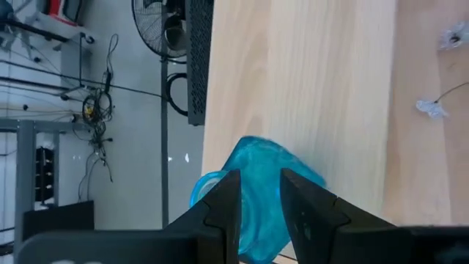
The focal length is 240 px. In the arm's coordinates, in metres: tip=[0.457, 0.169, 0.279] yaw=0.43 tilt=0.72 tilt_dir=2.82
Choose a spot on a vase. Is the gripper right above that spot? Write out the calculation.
Vase: pixel (252, 147)
Spot straight below the gripper: (324, 169)
Gap right in the picture ≈ -0.027 m
Gap up in the picture ≈ 0.017 m
Picture right, in the arm's axes = (cos(yaw), sin(yaw)) = (cos(0.43), sin(0.43)) = (0.909, 0.417)
Picture up, in the arm's axes = (-sin(yaw), cos(yaw)) = (-0.417, 0.909)
Move = gap right * picture right + gap up * picture up = -0.027 * (0.909, 0.417) + 0.017 * (-0.417, 0.909) = (-0.032, 0.004) m
Target = tip + move = (0.457, 0.169) + (-0.032, 0.004) = (0.425, 0.173) m
Distance to move = sqrt((-0.032)^2 + 0.004^2) = 0.032 m
Lined up (within 0.02 m)? 0.032 >= 0.02, so no
